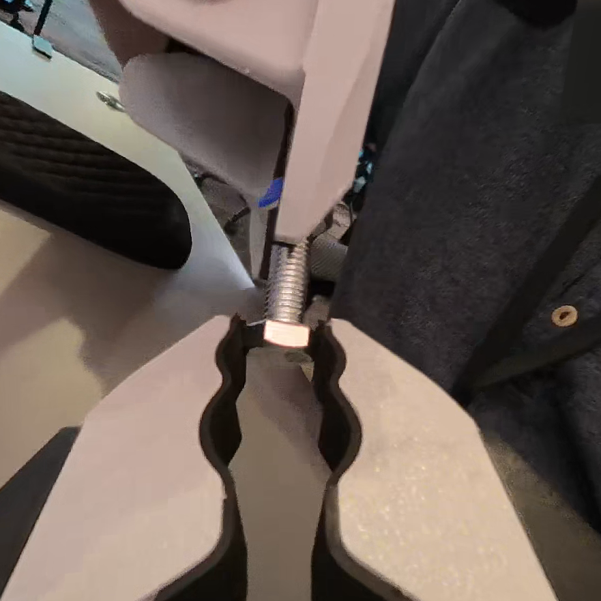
Q1. Give the 3D distance separating the threaded silver bolt @ x=288, y=281 and the hex nut @ x=284, y=332. Use cm. Answer in a sentence.
A1. distance from the threaded silver bolt @ x=288, y=281 to the hex nut @ x=284, y=332 is roughly 1.2 centimeters

Q2. How far is the threaded silver bolt @ x=288, y=281 from me, looking through this camera? Use cm. Answer in a sentence.
A2. From the viewpoint of this photo, the threaded silver bolt @ x=288, y=281 is 12.7 centimeters away.

Q3. How much distance separates the camera from the hex nut @ x=284, y=332? Use cm. Answer in a sentence.
A3. The distance from the camera to the hex nut @ x=284, y=332 is 12.1 centimeters.

Q4. Is the spot at pixel x=479, y=417 located more distant from the camera compared to the spot at pixel x=452, y=77? Yes or no?
A4. No

Q5. What is the distance between the camera and the spot at pixel x=49, y=99? Use cm. Answer in a sentence.
A5. Relative to the camera, the spot at pixel x=49, y=99 sits at a depth of 51.3 centimeters.

Q6. Distance of the spot at pixel x=35, y=32 from the lens? Use cm. Answer in a sentence.
A6. The camera sees the spot at pixel x=35, y=32 at a depth of 278.3 centimeters.

Q7. Please give distance of the spot at pixel x=35, y=32 from the spot at pixel x=479, y=417. Use cm. Answer in a sentence.
A7. The distance of the spot at pixel x=35, y=32 from the spot at pixel x=479, y=417 is about 313.7 centimeters.

